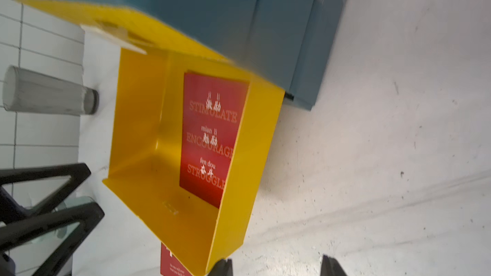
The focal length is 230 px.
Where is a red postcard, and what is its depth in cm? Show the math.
Pixel: (215, 96)
Opposite edges: (191, 192), (217, 77)
Apparent span = √((217 − 191)² + (192 − 77)²) = 118 px
Real span ≈ 14.3 cm
Distance = focal length × real span / apparent span = 230 × 14.3 / 118 = 27.9 cm
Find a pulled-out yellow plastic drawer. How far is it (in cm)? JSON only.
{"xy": [201, 232], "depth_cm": 25.0}
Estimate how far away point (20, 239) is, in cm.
15.1
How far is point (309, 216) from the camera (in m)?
0.28
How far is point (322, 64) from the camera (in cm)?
26.9
